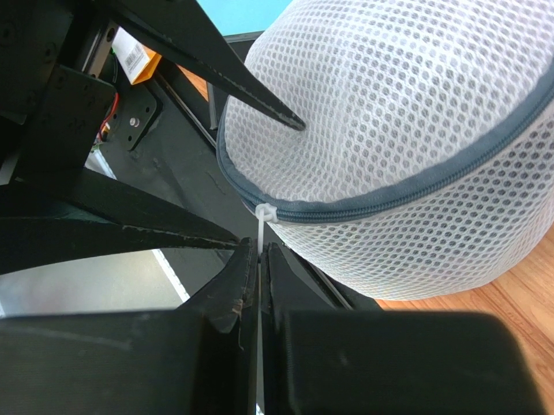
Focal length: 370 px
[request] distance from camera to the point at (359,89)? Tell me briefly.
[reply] It's about 14.4 cm away.
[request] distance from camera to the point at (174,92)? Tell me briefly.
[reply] It's about 38.7 cm away.
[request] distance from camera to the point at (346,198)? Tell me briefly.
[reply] It's about 14.1 cm away.
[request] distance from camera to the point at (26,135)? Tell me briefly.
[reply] It's about 11.3 cm away.
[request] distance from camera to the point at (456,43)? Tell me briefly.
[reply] It's about 13.2 cm away.
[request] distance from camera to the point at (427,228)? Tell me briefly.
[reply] It's about 15.3 cm away.
